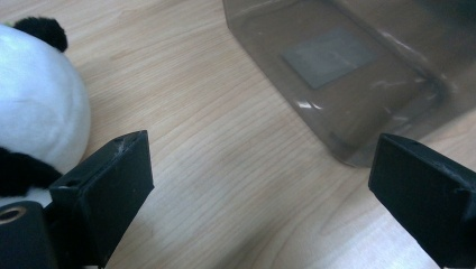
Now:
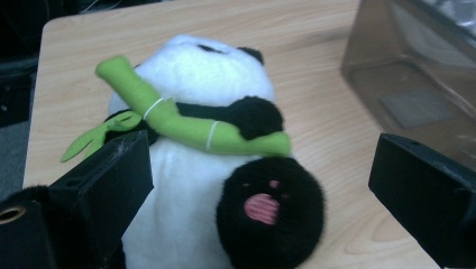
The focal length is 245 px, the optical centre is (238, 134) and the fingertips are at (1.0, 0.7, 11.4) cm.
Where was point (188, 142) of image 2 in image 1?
out of view
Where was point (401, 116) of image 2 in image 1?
[308, 72]
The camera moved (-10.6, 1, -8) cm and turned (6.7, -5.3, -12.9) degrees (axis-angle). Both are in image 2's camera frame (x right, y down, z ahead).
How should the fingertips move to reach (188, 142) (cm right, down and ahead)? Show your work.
In image 1: out of view, so can't triangulate
Depth ≈ 14.2 cm
Right of the camera = (x - centre x) × depth / focal length = (188 - 238) × 14.2 / 245 = -2.9 cm
Down from the camera = (y - centre y) × depth / focal length = (142 - 134) × 14.2 / 245 = 0.5 cm
Offset = (right, down, depth) - fingertips = (-2.9, 0.5, 14.2) - (1.0, 0.7, 11.4) = (-3.9, -0.2, 2.8) cm
If I closed now, would that point be between the fingertips? no
